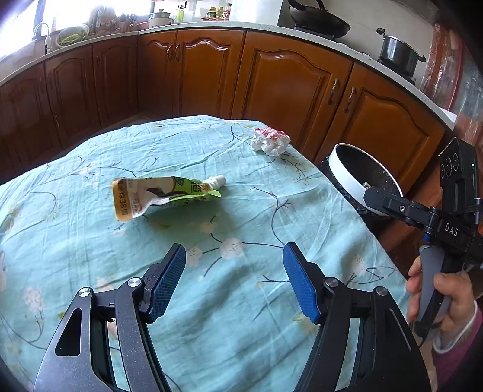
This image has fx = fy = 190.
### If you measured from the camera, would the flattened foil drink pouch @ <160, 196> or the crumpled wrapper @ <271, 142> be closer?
The flattened foil drink pouch.

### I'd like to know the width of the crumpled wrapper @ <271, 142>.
~0.063 metres.

